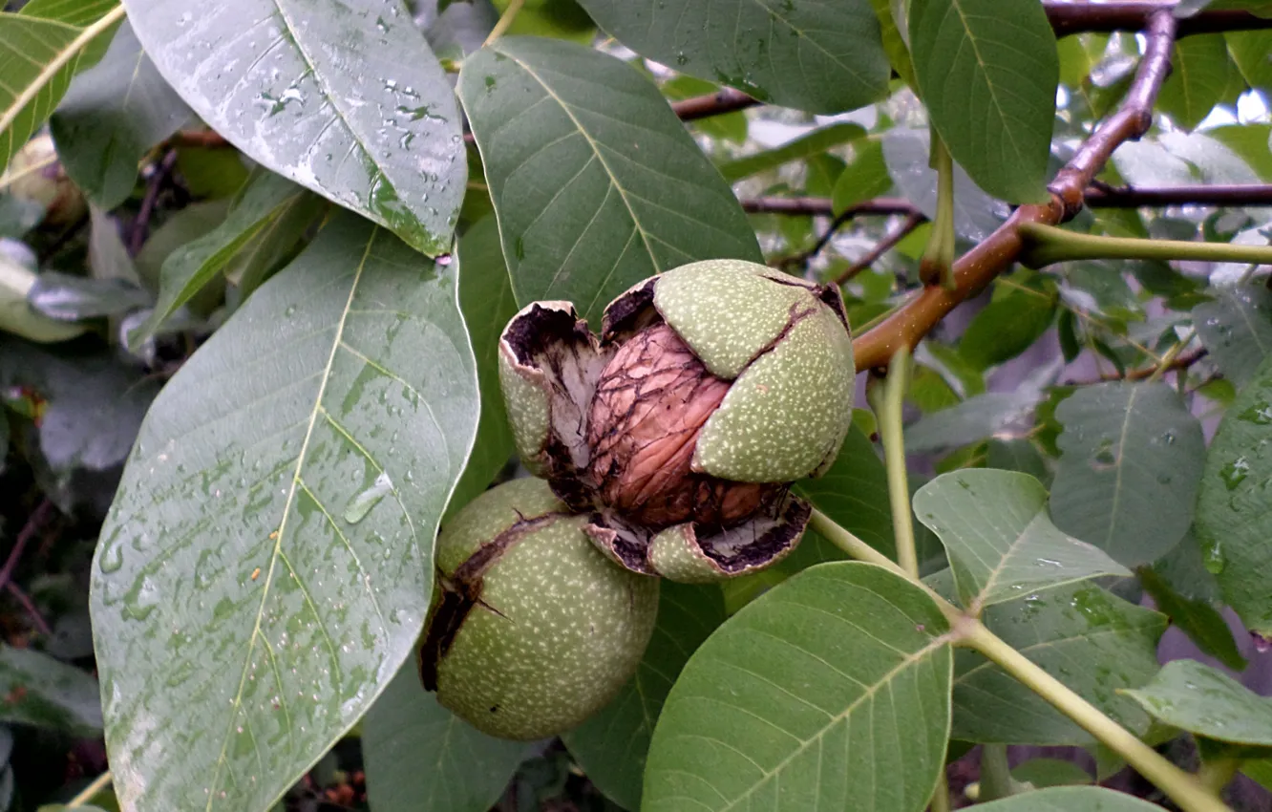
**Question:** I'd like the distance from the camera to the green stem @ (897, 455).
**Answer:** 0.193 m

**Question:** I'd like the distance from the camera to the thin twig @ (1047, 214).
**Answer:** 0.228 m

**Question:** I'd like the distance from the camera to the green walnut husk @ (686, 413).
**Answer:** 0.173 m

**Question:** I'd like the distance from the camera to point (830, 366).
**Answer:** 0.171 m

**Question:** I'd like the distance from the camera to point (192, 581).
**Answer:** 0.161 m

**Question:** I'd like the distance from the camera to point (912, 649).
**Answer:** 0.167 m

